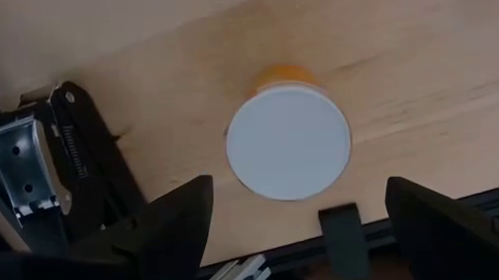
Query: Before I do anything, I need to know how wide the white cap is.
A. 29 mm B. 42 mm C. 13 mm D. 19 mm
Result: B. 42 mm
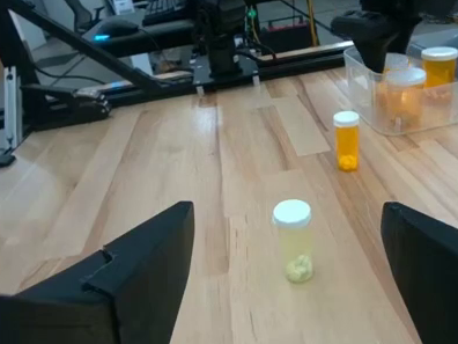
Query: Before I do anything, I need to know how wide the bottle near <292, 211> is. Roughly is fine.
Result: 23 mm
